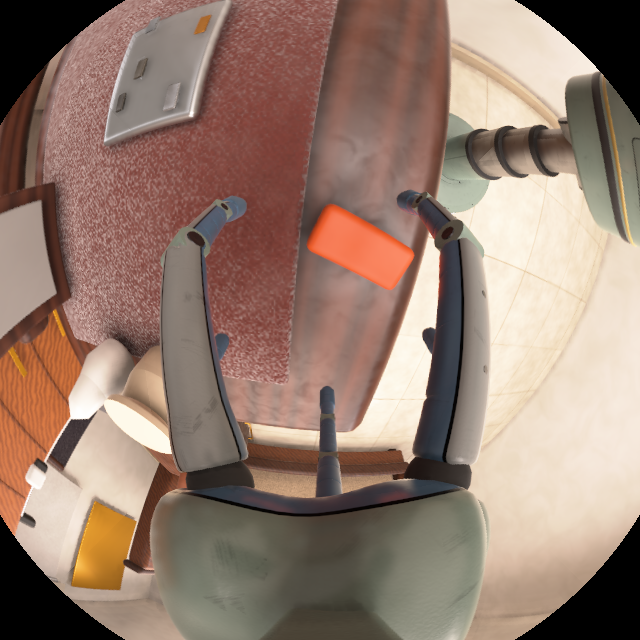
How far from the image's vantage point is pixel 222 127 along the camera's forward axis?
0.462 feet

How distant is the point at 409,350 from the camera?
1.375 m

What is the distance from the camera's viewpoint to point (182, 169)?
0.520 ft

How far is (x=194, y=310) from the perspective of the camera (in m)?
0.050

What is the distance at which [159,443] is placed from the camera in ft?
0.660

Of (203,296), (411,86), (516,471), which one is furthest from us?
(516,471)

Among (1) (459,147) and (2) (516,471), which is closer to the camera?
(1) (459,147)

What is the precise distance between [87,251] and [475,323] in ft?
1.345

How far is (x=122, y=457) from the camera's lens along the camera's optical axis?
1.847m

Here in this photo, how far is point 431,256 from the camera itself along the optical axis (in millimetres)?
1059

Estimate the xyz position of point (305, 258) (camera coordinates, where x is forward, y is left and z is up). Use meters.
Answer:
(0.233, 0.015, 0.065)

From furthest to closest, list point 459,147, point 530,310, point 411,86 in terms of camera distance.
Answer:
point 530,310
point 459,147
point 411,86

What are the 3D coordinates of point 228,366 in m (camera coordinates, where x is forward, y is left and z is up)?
(0.284, 0.124, -0.063)

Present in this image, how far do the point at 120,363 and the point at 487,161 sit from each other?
0.871m

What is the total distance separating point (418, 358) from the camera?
1.412 metres

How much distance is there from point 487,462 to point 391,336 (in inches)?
144.67

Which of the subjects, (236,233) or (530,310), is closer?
(236,233)

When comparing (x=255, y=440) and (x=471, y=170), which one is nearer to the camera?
(x=471, y=170)

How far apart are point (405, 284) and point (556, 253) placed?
1.859 m

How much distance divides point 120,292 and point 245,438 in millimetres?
1746

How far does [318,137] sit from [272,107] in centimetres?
5.4

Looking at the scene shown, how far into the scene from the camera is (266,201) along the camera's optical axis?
0.182m

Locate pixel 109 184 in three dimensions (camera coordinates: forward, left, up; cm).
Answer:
(15.0, 25.4, 16.3)
